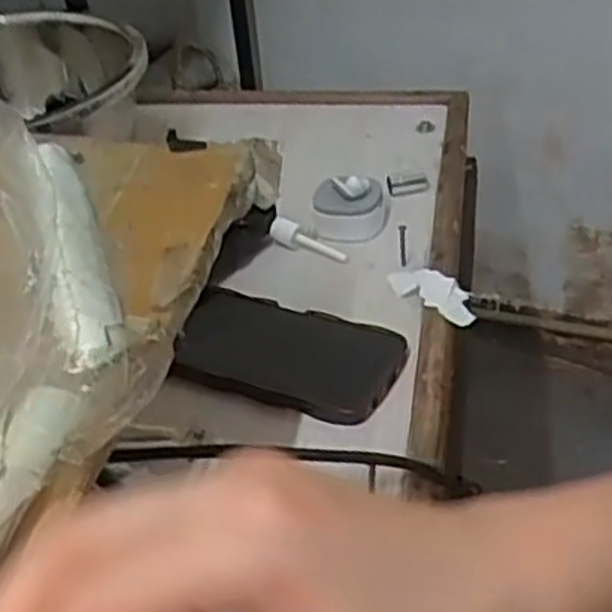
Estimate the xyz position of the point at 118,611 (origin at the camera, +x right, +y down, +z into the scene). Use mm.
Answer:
(-40, 65, 187)

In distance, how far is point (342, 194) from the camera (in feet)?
2.254

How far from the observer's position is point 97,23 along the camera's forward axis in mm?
778

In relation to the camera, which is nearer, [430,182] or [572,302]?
[430,182]

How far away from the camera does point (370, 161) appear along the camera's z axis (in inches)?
34.71

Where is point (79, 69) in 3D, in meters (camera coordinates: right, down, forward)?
(-0.198, -0.208, 0.788)

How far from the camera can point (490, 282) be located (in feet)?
5.381

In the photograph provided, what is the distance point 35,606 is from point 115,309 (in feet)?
0.592

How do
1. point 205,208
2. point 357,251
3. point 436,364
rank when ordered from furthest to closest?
1. point 357,251
2. point 436,364
3. point 205,208

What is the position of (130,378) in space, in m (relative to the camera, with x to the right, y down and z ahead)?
(-0.067, 0.028, 0.336)

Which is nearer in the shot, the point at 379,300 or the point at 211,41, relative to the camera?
the point at 379,300

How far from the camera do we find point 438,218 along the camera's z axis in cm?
69.2

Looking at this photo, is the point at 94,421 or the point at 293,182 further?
the point at 293,182

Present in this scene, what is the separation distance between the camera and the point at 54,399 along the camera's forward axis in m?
0.322

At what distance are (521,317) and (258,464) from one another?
1.534 m

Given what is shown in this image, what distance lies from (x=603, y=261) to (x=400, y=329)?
1.064 m

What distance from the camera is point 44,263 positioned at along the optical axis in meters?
0.385

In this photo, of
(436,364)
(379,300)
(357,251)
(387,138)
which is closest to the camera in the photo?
(436,364)

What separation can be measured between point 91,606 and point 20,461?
0.121m

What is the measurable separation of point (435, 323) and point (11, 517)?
0.351 metres

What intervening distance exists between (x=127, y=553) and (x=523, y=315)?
155.4 centimetres

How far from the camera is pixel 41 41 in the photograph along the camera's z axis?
784 mm

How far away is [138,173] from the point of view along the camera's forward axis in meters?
0.457
